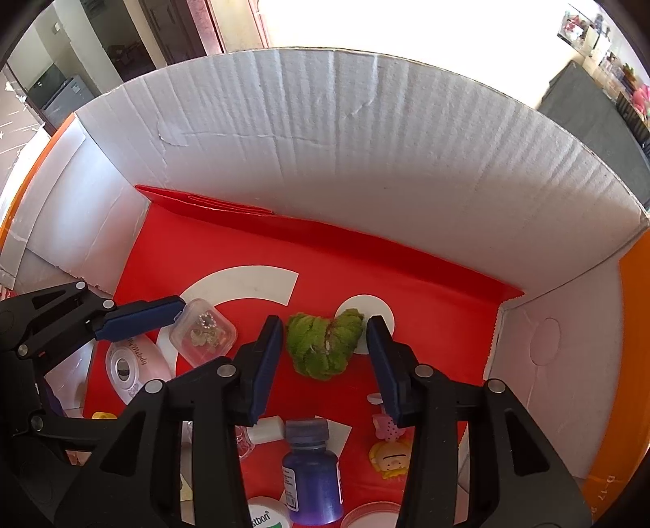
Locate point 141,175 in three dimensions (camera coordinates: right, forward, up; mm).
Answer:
(-112, 119, 52)

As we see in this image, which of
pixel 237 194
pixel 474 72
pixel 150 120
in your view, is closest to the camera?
pixel 474 72

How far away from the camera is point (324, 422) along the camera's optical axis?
9.3 cm

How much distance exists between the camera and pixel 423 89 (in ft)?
0.147

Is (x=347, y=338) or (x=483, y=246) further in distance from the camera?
(x=347, y=338)

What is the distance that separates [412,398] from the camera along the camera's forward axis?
0.066 metres

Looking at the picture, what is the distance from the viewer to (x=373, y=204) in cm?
8.9

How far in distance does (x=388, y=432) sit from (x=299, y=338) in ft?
0.193

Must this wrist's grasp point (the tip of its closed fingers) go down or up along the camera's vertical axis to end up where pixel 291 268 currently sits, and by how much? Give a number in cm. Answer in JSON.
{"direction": "up", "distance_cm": 3.2}

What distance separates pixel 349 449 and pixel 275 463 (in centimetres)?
3.9

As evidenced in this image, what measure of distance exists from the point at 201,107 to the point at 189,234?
0.093 meters

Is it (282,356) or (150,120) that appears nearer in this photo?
(150,120)

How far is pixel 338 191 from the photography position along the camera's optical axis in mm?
89

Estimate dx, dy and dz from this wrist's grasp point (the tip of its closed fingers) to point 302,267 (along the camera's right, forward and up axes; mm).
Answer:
(-12, 0, 32)

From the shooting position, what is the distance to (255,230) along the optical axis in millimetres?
133

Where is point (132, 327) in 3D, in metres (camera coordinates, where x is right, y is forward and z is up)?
(-0.096, 0.096, -0.034)

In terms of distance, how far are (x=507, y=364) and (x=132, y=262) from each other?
0.240 meters

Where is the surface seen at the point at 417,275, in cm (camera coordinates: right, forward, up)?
(4.7, 11.8, -0.8)

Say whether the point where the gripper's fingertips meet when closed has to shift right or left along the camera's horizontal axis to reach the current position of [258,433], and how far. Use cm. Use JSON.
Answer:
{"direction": "left", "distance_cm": 3.1}

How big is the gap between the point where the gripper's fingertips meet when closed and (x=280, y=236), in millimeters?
54

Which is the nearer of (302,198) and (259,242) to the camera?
(302,198)

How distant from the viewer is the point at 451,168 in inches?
2.41

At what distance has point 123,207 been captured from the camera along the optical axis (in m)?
0.130

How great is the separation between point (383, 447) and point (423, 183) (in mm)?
108

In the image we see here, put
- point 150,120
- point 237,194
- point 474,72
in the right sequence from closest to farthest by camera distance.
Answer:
point 474,72, point 150,120, point 237,194

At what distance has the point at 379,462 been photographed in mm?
82

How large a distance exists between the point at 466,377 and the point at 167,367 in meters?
0.161
